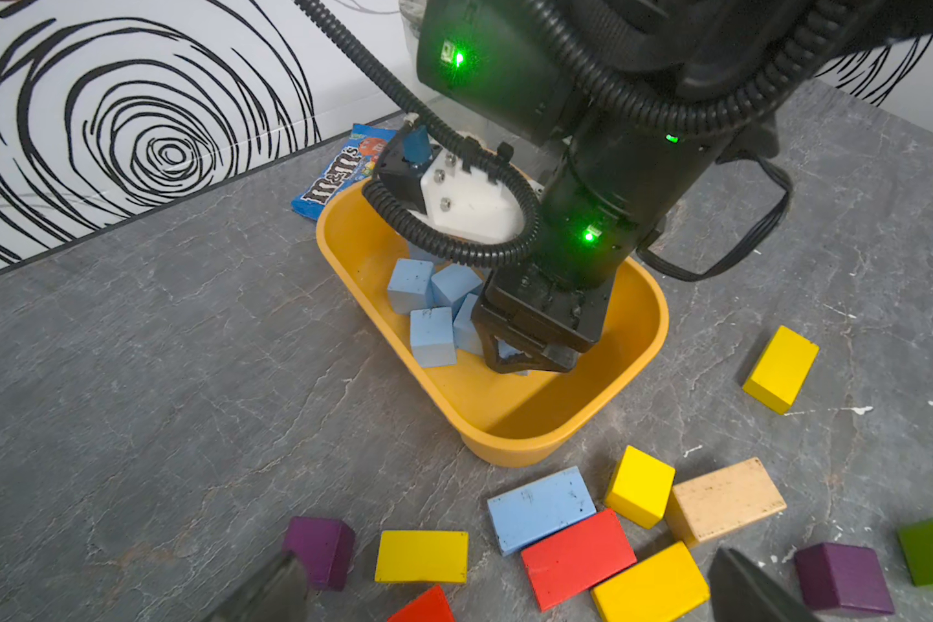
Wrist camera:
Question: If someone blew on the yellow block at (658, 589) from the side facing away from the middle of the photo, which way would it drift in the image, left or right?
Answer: Left.

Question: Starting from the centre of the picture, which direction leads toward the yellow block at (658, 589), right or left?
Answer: Right.

